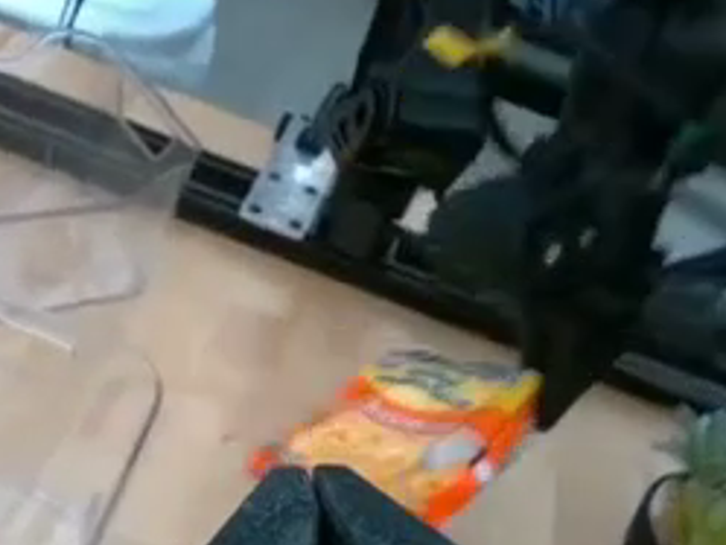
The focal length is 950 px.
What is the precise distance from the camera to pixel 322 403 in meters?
0.586

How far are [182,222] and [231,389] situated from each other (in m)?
0.167

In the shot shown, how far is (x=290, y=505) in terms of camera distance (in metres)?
0.091

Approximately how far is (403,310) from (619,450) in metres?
0.173

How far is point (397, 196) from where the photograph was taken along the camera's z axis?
682 millimetres

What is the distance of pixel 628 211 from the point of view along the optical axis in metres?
0.408

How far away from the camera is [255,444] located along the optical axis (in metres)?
0.539

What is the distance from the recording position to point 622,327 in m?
0.424

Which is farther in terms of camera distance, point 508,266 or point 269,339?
point 269,339

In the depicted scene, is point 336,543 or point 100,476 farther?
point 100,476

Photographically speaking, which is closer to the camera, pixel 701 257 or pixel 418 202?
pixel 701 257

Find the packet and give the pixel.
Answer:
(421, 426)

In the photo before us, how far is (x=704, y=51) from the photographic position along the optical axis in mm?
374

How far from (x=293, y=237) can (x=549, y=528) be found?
0.266 m

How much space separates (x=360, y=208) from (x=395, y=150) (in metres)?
0.057

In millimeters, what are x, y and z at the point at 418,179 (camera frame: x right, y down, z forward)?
(35, -63, 669)

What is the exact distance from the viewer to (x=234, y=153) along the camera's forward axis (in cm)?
77.0

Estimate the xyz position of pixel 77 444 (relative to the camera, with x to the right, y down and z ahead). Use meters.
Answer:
(-0.155, 0.093, 0.492)
